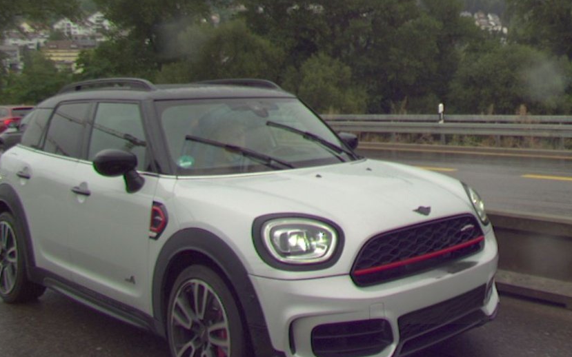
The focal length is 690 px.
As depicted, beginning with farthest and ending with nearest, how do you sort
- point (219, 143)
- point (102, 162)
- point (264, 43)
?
point (264, 43) > point (219, 143) > point (102, 162)

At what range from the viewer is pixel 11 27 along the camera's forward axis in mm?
82638

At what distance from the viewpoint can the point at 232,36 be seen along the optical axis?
7675cm

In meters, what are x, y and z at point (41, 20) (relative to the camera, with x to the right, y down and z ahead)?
(-27.45, -17.91, 83.55)

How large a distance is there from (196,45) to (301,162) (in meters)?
73.7

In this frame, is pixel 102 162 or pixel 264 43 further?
pixel 264 43

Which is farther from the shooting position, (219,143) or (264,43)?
(264,43)

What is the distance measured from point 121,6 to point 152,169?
3134 inches

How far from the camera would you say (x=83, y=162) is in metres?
4.79

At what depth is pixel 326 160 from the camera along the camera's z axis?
16.3 ft

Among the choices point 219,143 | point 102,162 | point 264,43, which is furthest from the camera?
point 264,43

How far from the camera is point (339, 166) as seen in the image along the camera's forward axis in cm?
481

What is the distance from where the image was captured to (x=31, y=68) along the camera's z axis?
85.4 metres

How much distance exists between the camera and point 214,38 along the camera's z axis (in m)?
76.1

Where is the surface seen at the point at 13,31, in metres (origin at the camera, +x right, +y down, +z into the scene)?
(-29.99, -16.37, 82.49)

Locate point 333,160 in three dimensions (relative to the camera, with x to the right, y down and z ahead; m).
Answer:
(0.35, -0.13, 4.96)

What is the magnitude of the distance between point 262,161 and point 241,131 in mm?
929

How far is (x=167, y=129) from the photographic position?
5924 mm

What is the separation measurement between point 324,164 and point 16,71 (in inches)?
3403

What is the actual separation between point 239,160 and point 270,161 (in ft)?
0.64

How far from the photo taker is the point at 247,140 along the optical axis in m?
5.35

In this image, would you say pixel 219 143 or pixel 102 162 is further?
pixel 219 143

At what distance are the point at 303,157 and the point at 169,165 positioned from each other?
3.92 feet
